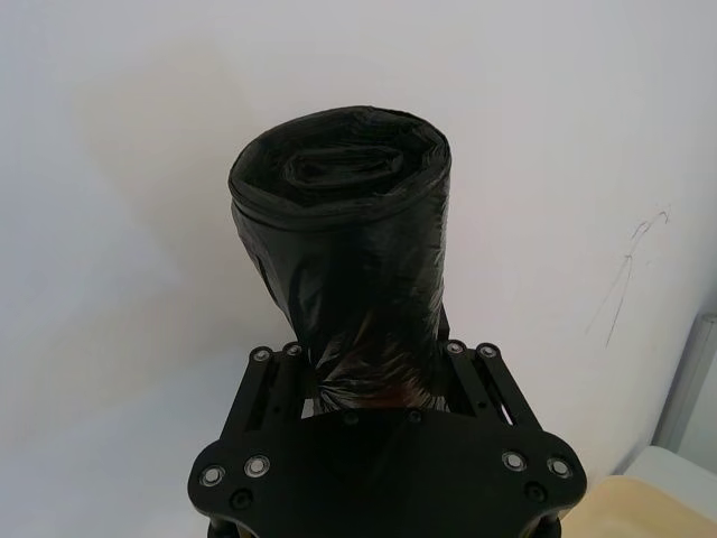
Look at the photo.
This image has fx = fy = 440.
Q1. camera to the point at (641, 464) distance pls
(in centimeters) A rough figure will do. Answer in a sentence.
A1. From the viewpoint of this photo, the point at (641, 464) is 72 centimeters away.

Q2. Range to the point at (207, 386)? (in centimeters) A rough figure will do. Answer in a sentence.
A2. From the viewpoint of this photo, the point at (207, 386) is 18 centimeters away.

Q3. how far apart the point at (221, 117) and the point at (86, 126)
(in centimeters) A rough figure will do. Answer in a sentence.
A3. Between the point at (221, 117) and the point at (86, 126), the distance is 4 centimeters.

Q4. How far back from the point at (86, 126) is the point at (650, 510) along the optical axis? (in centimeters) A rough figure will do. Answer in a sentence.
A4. The distance from the camera to the point at (650, 510) exceeds that to the point at (86, 126) by 46 centimeters.

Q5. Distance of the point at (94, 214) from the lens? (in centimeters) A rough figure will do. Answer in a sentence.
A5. The distance from the camera to the point at (94, 214) is 13 centimeters.

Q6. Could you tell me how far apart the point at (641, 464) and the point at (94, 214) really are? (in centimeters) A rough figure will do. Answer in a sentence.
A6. The straight-line distance between the point at (641, 464) and the point at (94, 214) is 87 centimeters.

